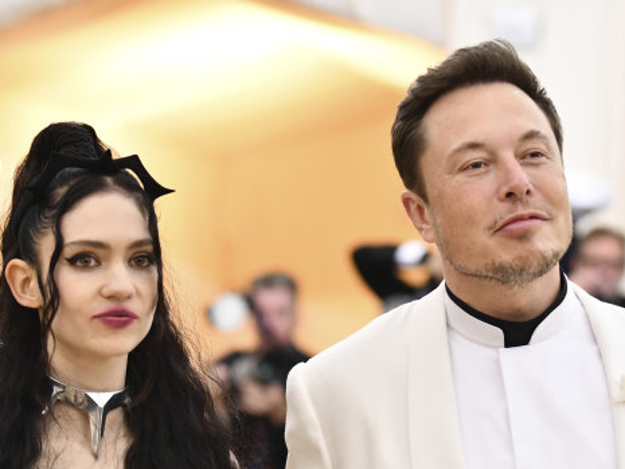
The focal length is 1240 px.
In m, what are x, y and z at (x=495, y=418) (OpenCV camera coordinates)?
(0.36, 0.37, 2.48)

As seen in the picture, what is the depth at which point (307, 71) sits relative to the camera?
8.64 m

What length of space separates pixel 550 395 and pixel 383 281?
2885 millimetres

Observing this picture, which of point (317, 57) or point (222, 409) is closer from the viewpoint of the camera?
point (222, 409)

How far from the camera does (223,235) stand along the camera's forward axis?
1018cm

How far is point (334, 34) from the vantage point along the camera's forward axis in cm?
782

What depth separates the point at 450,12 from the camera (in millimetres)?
7946

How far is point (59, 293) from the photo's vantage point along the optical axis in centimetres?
252

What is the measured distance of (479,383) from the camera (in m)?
2.55

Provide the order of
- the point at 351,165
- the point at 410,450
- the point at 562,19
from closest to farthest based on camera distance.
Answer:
1. the point at 410,450
2. the point at 562,19
3. the point at 351,165

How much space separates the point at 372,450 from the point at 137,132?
6780 millimetres

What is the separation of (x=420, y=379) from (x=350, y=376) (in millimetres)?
150

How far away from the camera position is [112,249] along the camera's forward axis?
8.30 feet

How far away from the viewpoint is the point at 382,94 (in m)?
8.83

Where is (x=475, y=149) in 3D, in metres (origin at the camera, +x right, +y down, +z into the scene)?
(0.33, -0.17, 2.54)

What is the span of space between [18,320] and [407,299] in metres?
2.67

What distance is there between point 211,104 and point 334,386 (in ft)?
21.8

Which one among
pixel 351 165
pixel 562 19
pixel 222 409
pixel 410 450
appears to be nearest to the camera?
pixel 410 450

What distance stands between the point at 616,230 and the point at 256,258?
5214 millimetres

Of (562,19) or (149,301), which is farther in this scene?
(562,19)

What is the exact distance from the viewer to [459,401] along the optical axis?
8.29 feet

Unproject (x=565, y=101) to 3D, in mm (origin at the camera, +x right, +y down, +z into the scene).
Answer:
(1567, -825, 7719)

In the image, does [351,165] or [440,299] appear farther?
[351,165]
